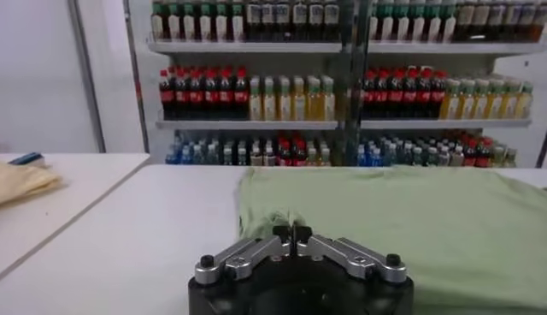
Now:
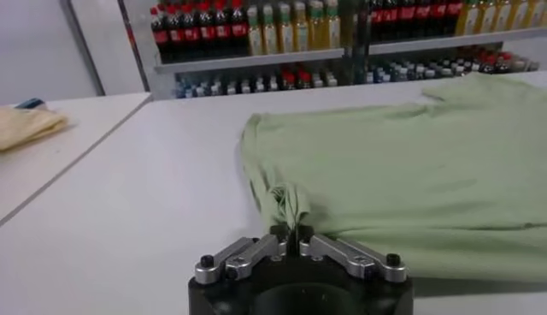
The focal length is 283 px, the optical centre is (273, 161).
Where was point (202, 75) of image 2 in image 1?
[201, 133]
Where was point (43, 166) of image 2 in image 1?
[28, 230]
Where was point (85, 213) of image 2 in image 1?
[63, 293]
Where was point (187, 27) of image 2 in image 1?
[193, 90]
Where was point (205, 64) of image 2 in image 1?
[205, 124]
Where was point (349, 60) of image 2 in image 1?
[342, 132]
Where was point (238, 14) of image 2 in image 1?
[242, 83]
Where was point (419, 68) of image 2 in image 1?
[407, 145]
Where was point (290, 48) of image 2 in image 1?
[287, 117]
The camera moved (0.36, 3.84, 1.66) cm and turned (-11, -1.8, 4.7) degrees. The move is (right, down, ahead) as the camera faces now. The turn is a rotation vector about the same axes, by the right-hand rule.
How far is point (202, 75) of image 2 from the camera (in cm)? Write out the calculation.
In image 1: (201, 133)
Lens distortion: small
Corrected for the turn = (201, 133) rotated by (11, 1.8, -4.7) degrees = (204, 83)
Disparity in y = 83 − 75 = 8 px, too small to triangulate
Depth by eye ≈ 157.1 cm
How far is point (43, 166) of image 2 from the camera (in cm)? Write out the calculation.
In image 1: (28, 230)
Lens distortion: small
Corrected for the turn = (28, 230) rotated by (11, 1.8, -4.7) degrees = (55, 192)
Disparity in y = 192 − 166 = 26 px
Pixels from centre = 192 − 161 = 31 px
Depth = (focal length × move down − pixels from centre × move ahead) ÷ disparity = (283 × 3.84 − 31 × 1.66) ÷ 26 = (1086.72 − 51.46) ÷ 26 = 1035.26 ÷ 26 = 39.8 cm
